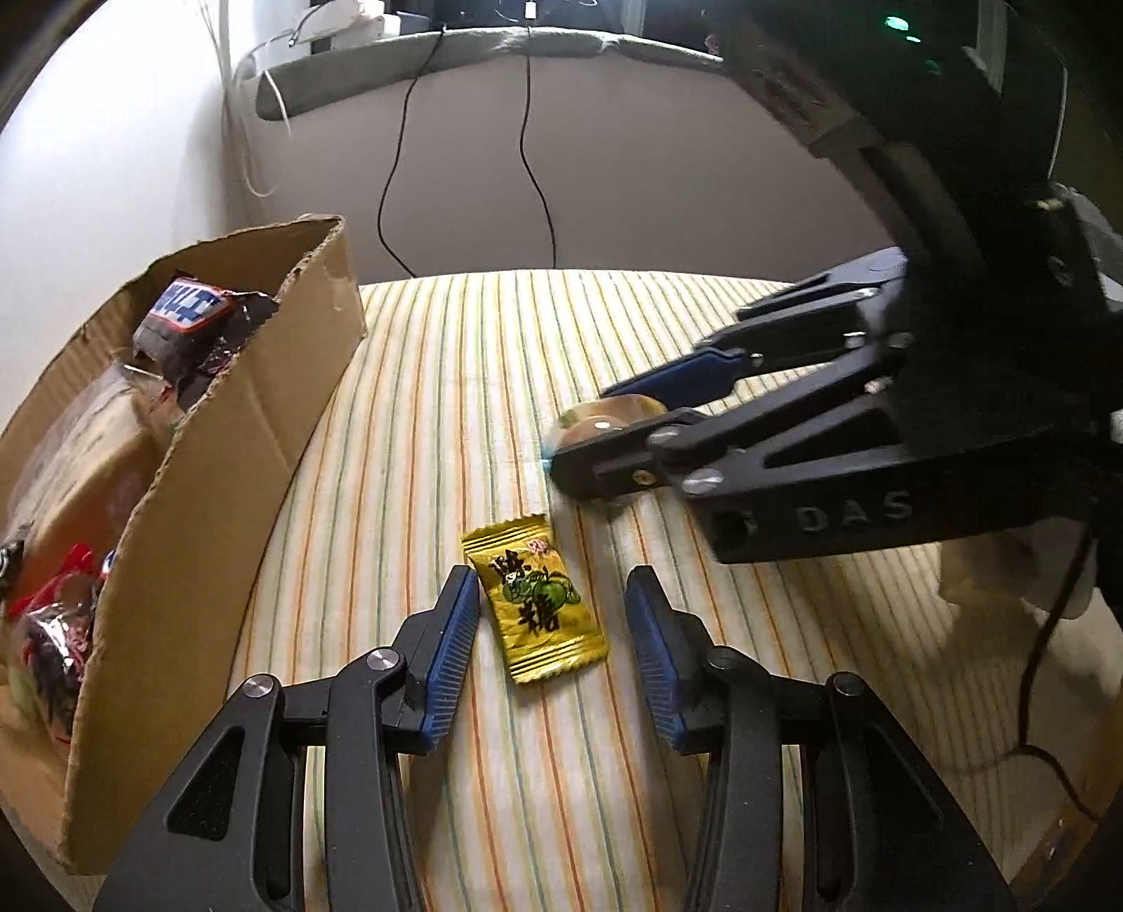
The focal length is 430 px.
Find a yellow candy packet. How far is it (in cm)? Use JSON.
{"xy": [552, 635], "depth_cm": 10.9}
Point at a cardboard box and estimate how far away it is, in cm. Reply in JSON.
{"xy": [196, 537], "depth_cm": 8.1}
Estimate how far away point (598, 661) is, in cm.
11.1
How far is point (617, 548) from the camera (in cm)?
13.4
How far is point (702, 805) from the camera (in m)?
0.083
